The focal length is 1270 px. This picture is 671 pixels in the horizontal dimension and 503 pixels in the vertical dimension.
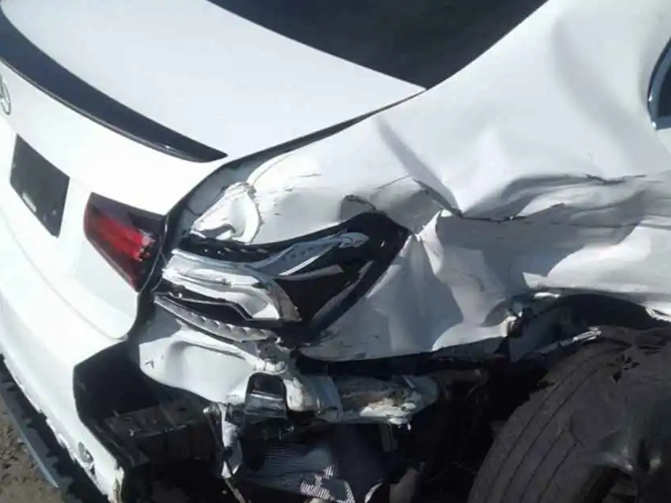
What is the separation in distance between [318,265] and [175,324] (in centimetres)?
31

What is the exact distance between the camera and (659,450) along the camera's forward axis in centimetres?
261

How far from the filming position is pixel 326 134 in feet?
8.42

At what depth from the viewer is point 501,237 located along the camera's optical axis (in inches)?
106

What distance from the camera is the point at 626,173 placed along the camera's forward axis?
272 cm

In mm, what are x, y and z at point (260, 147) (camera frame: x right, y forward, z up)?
(-147, 2533, 205)

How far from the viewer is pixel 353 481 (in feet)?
9.17

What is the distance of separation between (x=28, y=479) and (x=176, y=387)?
1.10m

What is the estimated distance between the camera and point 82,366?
8.67 ft

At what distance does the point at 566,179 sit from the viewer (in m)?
2.68

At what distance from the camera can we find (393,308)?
2.59 meters

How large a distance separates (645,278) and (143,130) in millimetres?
1131

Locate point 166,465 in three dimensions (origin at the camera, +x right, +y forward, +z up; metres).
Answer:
(-0.35, 2.64, -0.45)

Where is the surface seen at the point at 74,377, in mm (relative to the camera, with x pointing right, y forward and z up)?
(-539, 2645, -262)

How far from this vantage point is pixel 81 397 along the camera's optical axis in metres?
2.64

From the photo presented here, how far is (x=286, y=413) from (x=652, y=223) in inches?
35.8

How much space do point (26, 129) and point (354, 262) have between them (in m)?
0.89

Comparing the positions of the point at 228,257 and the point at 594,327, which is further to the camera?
the point at 594,327

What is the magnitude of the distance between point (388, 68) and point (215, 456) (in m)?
0.92
